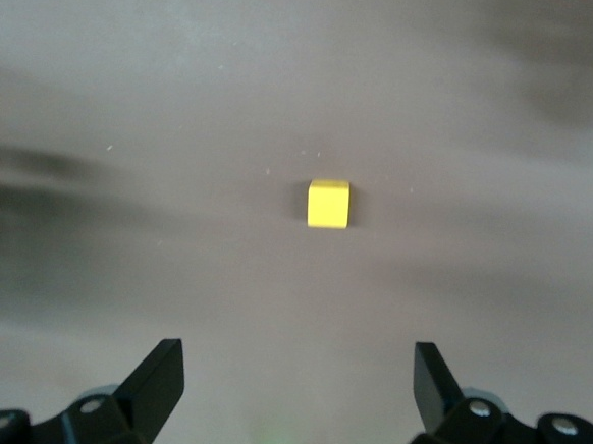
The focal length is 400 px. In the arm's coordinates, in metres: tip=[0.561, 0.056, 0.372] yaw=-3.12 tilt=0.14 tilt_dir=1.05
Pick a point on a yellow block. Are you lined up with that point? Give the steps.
Yellow block: at (327, 193)
Going straight down, the gripper lands at: (335, 195)
Gap right in the image ≈ -0.011 m
Gap up in the image ≈ 0.002 m
Image right, in the arm's axes = (cos(yaw), sin(yaw)) = (cos(-3.12), sin(-3.12)) = (-1.000, -0.022)
Image up, in the arm's axes = (-sin(yaw), cos(yaw)) = (0.022, -1.000)
Move = gap right · image right + gap up · image up = -0.011 · (-1.000, -0.022) + 0.002 · (0.022, -1.000) = (0.011, -0.002) m
Goal = tip + move = (0.561, 0.056) + (0.011, -0.002) = (0.572, 0.054) m
Length of the move = √(0.011² + (-0.002)²) = 0.011 m
Lined up (within 0.02 m)? 0.011 < 0.02, so yes
